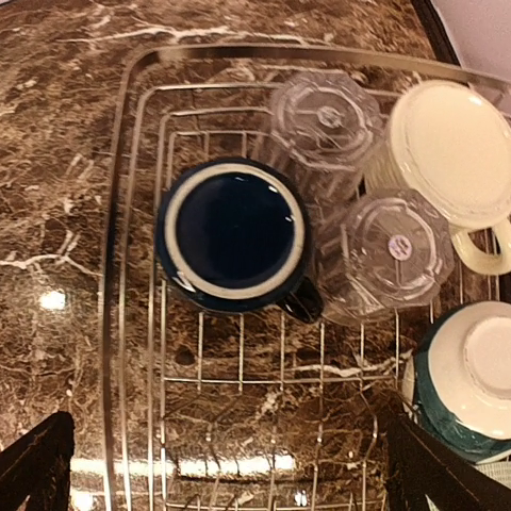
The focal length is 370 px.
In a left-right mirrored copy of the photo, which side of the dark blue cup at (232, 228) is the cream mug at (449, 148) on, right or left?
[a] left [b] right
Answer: [a]
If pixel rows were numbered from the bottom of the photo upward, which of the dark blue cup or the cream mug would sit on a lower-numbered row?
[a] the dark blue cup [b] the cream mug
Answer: [a]
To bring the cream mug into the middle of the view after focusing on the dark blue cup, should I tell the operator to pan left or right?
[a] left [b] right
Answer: [b]
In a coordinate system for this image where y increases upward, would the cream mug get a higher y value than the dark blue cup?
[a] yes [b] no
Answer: [a]
